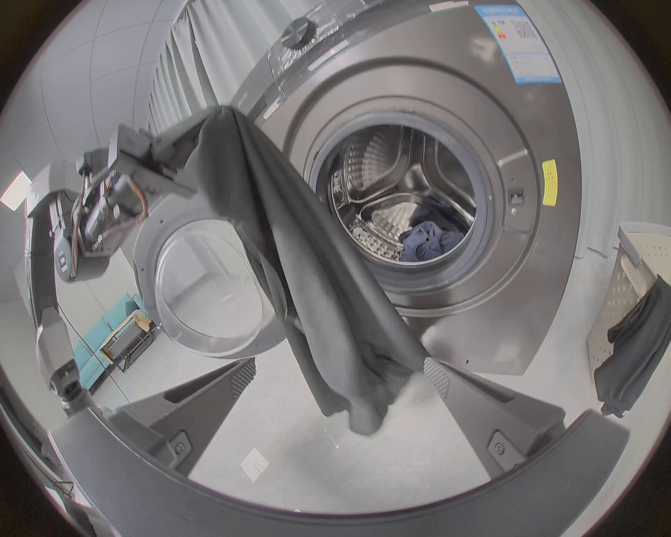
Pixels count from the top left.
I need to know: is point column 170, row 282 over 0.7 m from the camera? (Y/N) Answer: N.
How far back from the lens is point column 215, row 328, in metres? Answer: Maybe 0.40 m.
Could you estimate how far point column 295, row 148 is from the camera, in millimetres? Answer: Approximately 300 mm.
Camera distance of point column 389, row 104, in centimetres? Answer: About 18 cm from the camera.
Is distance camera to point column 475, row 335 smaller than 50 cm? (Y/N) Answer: Y.
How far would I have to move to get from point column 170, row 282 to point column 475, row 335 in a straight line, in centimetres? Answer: It comes to 67 cm.
